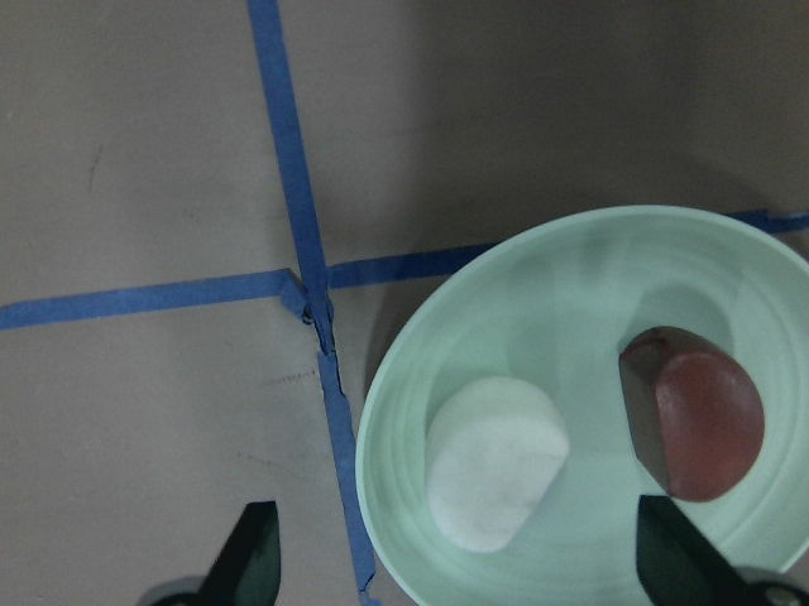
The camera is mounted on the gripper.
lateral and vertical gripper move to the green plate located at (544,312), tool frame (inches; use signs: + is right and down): (1.6, -1.8)
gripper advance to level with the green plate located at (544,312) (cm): 7.3
